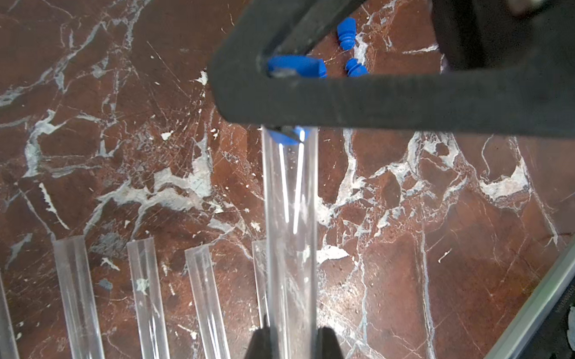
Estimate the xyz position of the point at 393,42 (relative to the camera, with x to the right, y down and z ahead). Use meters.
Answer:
(0.098, -0.118, 0.267)

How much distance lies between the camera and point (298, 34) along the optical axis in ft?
0.228

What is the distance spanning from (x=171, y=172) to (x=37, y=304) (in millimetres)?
105

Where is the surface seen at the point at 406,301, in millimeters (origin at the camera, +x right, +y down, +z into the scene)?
(97, 93, 235)

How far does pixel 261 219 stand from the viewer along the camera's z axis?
216 mm

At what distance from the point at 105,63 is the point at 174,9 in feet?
0.205

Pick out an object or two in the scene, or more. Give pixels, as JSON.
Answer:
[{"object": "clear test tube", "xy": [289, 245]}]

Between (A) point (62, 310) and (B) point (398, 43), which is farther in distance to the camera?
(B) point (398, 43)

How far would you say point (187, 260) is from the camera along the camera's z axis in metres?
0.199

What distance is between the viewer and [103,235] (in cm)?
19.1

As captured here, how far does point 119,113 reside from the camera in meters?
0.203

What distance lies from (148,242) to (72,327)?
6.0 cm

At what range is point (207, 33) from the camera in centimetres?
22.6

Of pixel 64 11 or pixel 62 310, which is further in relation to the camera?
pixel 64 11

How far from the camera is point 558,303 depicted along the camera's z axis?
26.5cm

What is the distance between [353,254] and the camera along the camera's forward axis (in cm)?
22.9

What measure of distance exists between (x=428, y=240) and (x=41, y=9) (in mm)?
329

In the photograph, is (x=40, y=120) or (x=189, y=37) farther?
(x=189, y=37)
